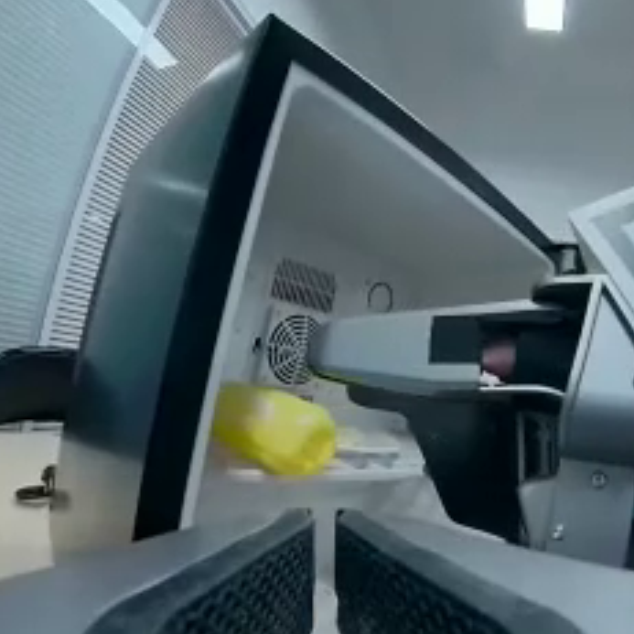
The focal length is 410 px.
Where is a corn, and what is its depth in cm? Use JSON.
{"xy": [273, 429], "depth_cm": 24.5}
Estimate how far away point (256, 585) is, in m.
0.079
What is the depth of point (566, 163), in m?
2.430
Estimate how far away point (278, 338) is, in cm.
44.1
